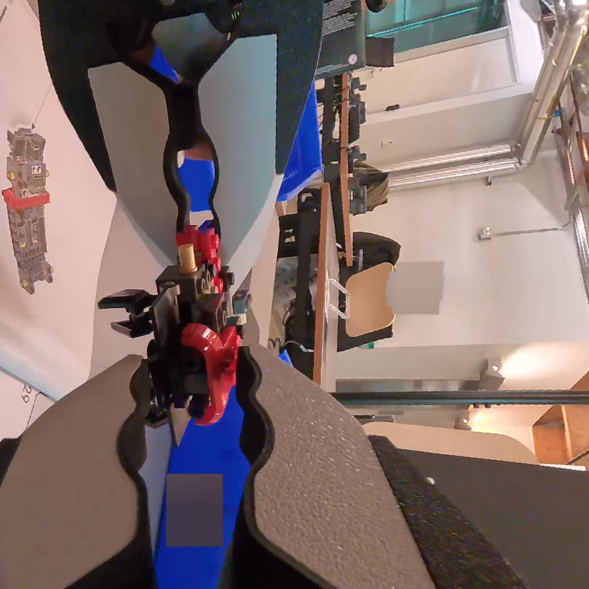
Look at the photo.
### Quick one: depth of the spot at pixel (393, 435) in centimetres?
60.3cm

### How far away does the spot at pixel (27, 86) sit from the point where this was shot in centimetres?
24.3cm

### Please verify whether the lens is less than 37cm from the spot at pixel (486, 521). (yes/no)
No

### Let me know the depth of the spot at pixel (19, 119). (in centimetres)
23.3cm

